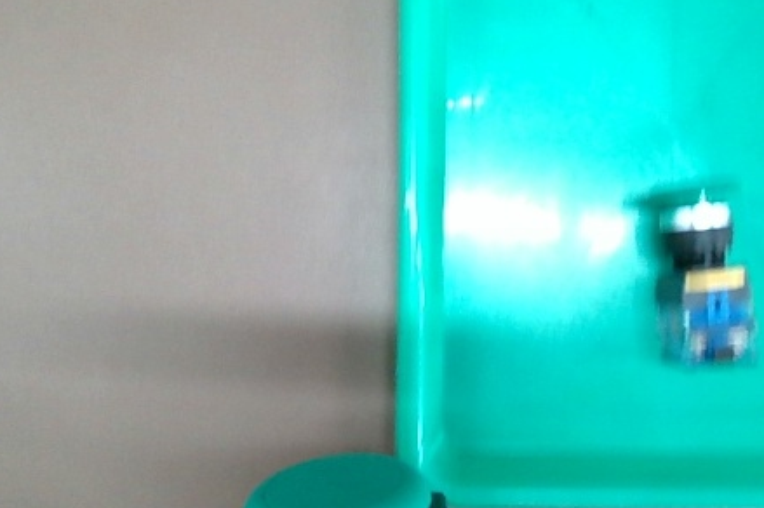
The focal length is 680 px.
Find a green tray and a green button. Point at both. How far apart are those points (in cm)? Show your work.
Green tray: pixel (623, 33), depth ≈ 30.9 cm
Green button: pixel (329, 507), depth ≈ 13.4 cm
Offset in the image plane ≈ 20.0 cm
Depth offset = 30.9 - 13.4 = 17.5 cm
Distance = √(offset in the image plane² + depth offset²) = √(20.0² + 17.5²) = 26.6 cm
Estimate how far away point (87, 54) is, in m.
0.316
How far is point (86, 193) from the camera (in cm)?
31.8
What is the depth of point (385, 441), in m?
0.318
